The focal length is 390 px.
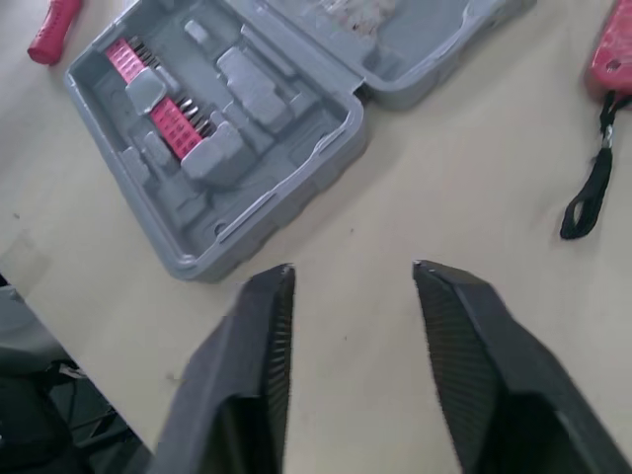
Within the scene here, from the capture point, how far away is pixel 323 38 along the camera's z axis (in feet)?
0.661

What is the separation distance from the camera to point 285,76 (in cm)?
20.8

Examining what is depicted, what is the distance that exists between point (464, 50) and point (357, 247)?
0.349ft

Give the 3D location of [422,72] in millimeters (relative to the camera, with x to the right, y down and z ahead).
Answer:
(47, -74, 175)

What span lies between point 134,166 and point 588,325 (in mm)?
234

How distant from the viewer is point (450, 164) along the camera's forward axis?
0.174 meters

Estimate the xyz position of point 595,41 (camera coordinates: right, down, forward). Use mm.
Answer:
(124, -87, 173)

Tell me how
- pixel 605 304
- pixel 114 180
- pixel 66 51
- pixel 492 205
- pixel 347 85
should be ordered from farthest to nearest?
pixel 66 51 → pixel 114 180 → pixel 347 85 → pixel 492 205 → pixel 605 304

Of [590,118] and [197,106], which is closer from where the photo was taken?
[590,118]

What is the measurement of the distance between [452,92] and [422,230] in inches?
2.84

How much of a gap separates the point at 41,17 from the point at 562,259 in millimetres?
451

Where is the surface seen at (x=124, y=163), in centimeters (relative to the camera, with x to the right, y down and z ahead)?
(-11.4, -4.3, 22.7)

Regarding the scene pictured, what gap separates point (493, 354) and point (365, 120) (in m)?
0.155

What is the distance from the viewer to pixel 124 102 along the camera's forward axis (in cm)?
25.6

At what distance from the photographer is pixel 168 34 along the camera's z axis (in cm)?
25.9

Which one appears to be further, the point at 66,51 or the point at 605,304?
the point at 66,51

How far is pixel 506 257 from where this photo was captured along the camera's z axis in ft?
0.508

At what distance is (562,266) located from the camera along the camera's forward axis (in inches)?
5.82

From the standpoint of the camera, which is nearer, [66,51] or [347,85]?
[347,85]

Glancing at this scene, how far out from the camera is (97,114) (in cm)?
24.9

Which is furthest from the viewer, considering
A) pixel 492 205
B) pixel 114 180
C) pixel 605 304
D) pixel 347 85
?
pixel 114 180

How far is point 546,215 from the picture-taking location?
0.510ft

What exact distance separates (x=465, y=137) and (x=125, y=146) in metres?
0.198
